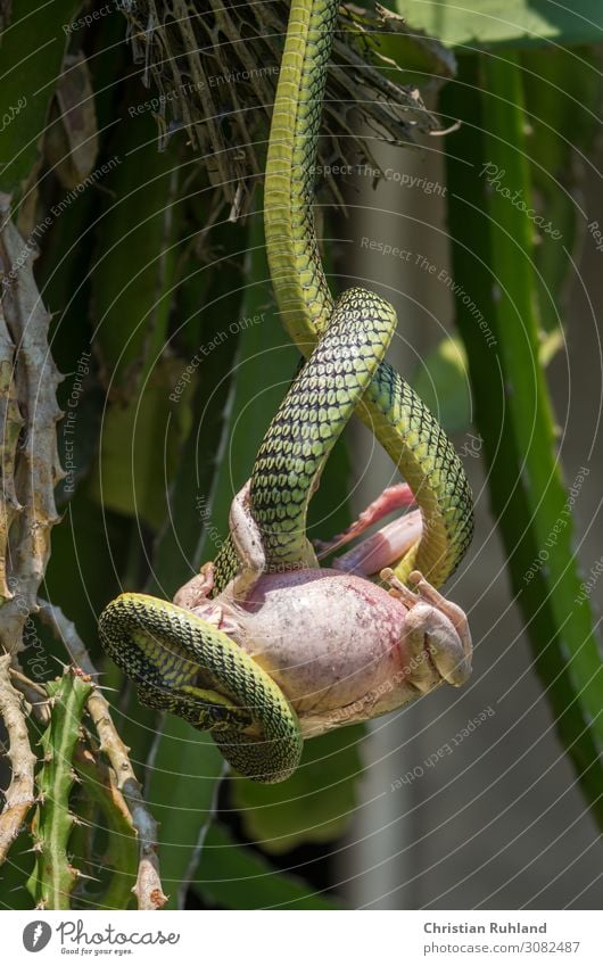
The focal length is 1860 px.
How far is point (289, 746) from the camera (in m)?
0.45
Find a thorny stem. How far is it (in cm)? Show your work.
Position in the image: (118, 764)
Opposite edges: (41, 600), (162, 907)
Apparent size = √((162 - 41)² + (907 - 600)²) = 330 px
Real size ≈ 8.5 cm
Depth = focal length · real size / apparent size = 1860 · 8.5 / 330 = 47.9 cm
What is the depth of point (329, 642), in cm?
42.9
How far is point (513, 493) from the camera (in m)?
0.68
